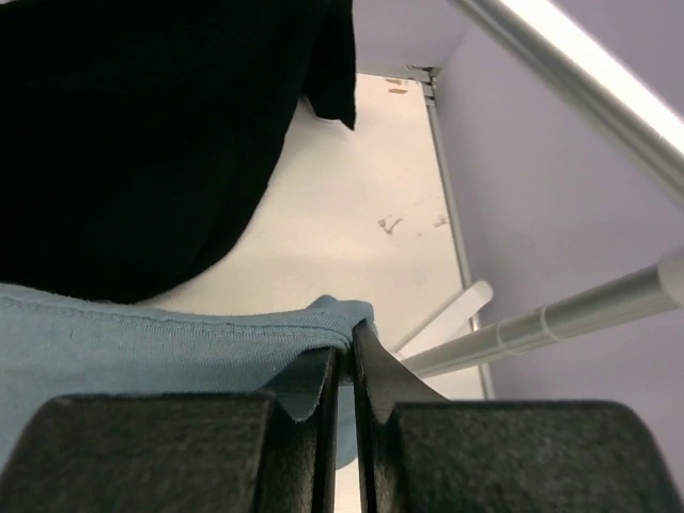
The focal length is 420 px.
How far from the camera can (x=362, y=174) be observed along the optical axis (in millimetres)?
589

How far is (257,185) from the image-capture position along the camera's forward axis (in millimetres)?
502

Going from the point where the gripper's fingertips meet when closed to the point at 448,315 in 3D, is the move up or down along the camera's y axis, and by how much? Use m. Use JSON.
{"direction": "down", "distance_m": 0.049}

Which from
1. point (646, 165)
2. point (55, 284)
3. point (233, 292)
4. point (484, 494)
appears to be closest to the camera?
point (484, 494)

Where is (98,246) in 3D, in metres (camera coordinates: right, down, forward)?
(-0.236, -0.016, 0.391)

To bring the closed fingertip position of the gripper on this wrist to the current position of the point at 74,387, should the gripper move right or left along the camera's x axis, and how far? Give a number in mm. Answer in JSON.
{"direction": "left", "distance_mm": 87}

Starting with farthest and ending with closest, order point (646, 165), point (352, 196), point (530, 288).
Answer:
1. point (352, 196)
2. point (530, 288)
3. point (646, 165)

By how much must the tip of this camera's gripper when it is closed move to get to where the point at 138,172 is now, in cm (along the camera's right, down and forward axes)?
(-19.9, -10.4, 24.5)

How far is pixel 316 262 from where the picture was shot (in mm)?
525

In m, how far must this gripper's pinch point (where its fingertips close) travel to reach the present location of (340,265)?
0.384

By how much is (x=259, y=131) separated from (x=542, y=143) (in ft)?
1.100

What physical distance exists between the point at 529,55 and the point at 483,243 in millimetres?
479

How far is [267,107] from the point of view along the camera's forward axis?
1.477 ft

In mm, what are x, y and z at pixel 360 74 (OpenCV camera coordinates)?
(16, -294, 652)

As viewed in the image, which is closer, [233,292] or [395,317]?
[233,292]

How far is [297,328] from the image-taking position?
0.114 meters

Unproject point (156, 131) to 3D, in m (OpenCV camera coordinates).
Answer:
(-0.169, -0.115, 0.364)

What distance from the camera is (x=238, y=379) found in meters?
0.119

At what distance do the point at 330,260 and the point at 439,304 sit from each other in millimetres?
156

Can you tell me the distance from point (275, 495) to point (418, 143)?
64.2cm

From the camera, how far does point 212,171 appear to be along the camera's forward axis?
455 millimetres

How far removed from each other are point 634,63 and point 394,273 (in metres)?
0.332

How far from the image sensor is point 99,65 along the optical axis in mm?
273

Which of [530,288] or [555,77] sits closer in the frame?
[555,77]

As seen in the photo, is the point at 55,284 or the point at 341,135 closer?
the point at 55,284

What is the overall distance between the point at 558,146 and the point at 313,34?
0.977 ft

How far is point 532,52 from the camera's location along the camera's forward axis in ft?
0.459
